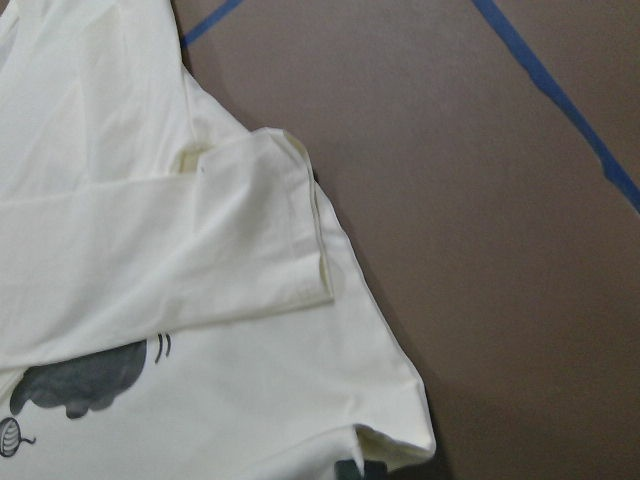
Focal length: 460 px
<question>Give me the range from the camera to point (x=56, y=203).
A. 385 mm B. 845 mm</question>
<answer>A</answer>
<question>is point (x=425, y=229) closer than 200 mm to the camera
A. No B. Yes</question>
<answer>A</answer>
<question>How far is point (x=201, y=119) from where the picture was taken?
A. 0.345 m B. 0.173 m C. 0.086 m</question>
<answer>A</answer>
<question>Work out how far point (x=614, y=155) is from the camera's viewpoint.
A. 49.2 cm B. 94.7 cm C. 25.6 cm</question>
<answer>C</answer>
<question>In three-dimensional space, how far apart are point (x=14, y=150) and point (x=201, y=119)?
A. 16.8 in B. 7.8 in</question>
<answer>B</answer>
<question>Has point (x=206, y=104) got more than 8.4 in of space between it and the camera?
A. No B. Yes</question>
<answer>B</answer>
